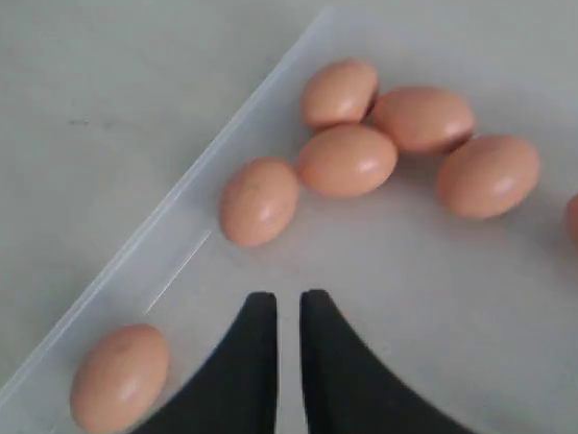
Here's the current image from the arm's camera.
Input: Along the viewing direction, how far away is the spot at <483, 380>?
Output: 26.9 centimeters
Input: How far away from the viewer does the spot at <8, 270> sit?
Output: 33.0 centimeters
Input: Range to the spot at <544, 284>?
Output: 28.1 centimeters
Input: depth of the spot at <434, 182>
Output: 30.9 centimeters
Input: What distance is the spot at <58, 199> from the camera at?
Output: 34.3 centimeters
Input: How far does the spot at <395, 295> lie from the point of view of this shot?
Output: 29.0 centimeters
